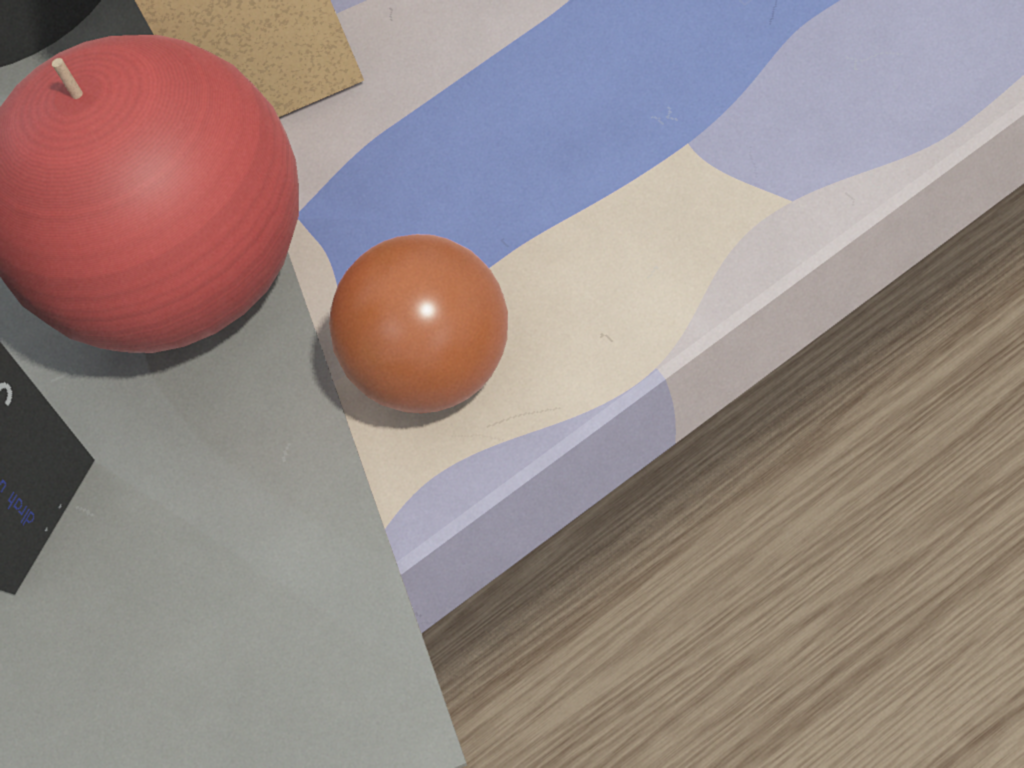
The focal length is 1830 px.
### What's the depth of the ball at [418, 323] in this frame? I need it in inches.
15.3 inches.

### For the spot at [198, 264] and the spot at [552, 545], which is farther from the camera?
The spot at [552, 545].

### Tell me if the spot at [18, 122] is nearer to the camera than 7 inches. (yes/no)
No.

